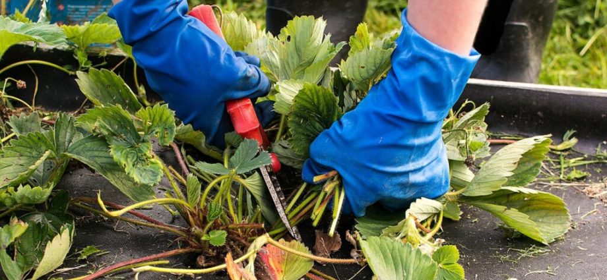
the plant stem at (193, 271) compared to the wilted leaf at (527, 212), nearer: the plant stem
3D dist the blue rubber glove at (395, 129) to the metal shear blade at (278, 199): 12.0 cm
sensor-to-pruning shears distance: 84.0 cm
the metal shear blade range from camera: 81.3 cm
